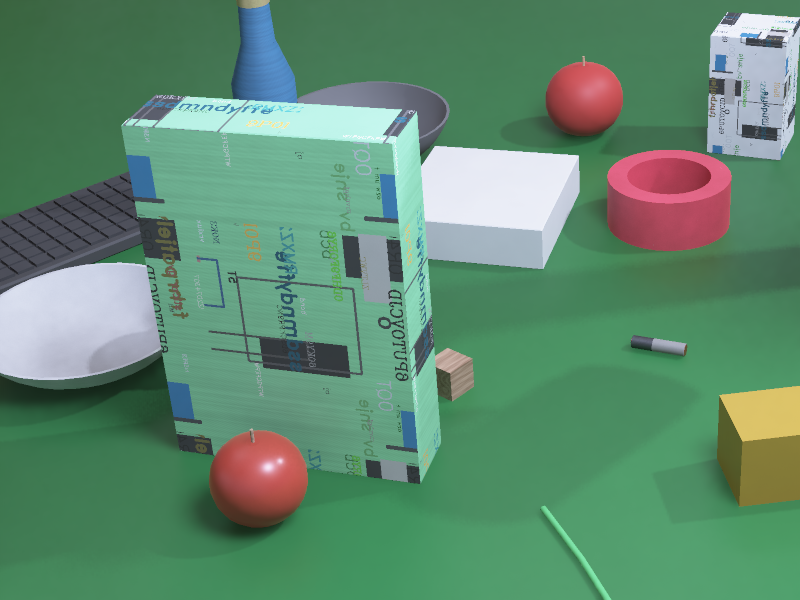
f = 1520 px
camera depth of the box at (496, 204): 1.382 m
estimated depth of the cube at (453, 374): 1.175 m
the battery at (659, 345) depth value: 1.217 m
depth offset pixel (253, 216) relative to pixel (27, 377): -0.169 m
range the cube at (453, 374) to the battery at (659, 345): 0.173 m
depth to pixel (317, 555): 1.036 m
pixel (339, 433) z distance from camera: 1.095 m
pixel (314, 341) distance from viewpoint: 1.060 m
